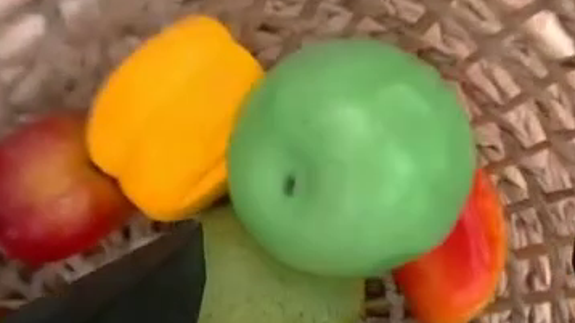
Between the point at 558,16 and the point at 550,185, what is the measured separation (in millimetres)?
88

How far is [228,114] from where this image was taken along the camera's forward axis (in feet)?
0.649

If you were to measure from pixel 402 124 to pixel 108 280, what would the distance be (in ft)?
0.334

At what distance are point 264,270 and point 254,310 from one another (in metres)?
0.016

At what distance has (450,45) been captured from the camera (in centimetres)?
23.3

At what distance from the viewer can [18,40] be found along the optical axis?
224 millimetres

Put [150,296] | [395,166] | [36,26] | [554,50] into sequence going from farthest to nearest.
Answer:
[36,26] → [554,50] → [395,166] → [150,296]

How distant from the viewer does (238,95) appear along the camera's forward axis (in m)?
0.198

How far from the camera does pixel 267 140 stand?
16.9 centimetres

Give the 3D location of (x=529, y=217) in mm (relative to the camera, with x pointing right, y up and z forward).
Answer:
(121, -28, 247)

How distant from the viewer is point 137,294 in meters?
0.080

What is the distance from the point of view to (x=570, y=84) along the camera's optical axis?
0.196 meters

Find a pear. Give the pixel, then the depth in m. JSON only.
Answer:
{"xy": [262, 307], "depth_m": 0.204}

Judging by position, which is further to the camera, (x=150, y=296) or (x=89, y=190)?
(x=89, y=190)

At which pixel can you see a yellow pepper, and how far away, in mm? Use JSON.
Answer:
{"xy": [171, 134], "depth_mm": 201}

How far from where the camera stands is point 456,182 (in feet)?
0.542

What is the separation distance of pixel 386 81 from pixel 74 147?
0.134 metres

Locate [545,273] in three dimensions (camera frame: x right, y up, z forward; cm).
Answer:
(12.8, -5.6, 24.6)

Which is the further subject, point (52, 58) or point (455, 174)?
point (52, 58)

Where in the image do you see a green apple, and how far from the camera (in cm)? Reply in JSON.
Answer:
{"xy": [350, 155], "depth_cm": 15.7}
